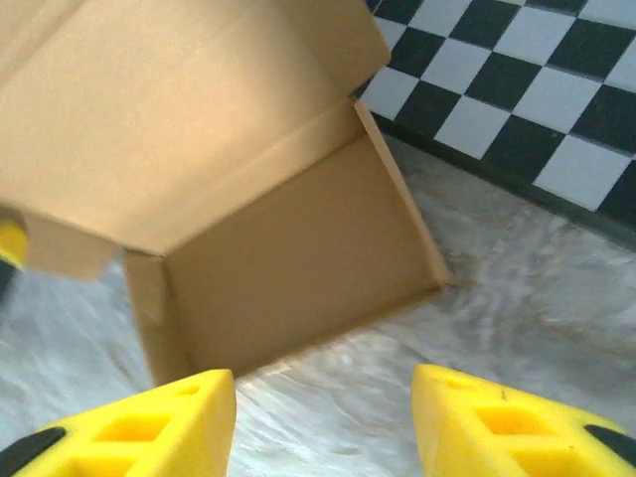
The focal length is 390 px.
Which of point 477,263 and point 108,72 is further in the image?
point 477,263

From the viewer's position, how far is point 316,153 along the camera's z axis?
356 millimetres

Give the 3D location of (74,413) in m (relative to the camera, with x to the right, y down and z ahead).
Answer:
(-0.304, 0.217, 0.476)

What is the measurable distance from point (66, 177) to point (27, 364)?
0.413 metres

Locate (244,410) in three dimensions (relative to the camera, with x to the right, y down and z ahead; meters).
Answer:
(-0.071, 0.164, 0.367)

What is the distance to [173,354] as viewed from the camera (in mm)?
372

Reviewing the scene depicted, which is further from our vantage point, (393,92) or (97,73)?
(393,92)

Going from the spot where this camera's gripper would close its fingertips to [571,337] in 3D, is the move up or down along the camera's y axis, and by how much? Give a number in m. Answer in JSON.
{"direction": "down", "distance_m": 0.032}

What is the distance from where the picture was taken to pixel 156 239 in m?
0.392

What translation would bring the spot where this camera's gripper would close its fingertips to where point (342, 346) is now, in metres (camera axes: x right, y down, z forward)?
(0.019, 0.058, 0.245)

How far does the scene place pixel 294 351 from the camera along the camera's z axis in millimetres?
341

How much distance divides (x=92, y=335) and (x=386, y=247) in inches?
15.74

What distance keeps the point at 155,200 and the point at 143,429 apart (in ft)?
0.969

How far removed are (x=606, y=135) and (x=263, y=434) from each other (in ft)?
1.169

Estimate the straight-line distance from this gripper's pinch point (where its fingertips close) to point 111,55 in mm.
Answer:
216

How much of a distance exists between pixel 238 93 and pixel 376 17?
169mm

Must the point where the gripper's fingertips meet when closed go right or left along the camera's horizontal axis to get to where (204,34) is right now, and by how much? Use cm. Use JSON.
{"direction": "left", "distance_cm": 6.7}

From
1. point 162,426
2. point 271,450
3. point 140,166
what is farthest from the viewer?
point 271,450

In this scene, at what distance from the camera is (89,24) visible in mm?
196

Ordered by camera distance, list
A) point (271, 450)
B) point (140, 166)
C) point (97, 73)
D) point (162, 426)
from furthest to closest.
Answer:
point (271, 450) > point (140, 166) > point (97, 73) > point (162, 426)

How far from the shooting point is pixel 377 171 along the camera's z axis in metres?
0.342

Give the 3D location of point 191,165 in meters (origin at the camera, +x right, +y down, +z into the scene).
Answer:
(-0.104, -0.060, 0.314)

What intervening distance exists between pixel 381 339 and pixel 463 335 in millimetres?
66

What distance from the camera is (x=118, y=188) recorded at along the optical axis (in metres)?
0.308

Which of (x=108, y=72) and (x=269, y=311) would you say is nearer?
(x=108, y=72)

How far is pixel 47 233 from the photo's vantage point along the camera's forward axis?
1.025 feet

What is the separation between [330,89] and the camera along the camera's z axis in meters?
0.290
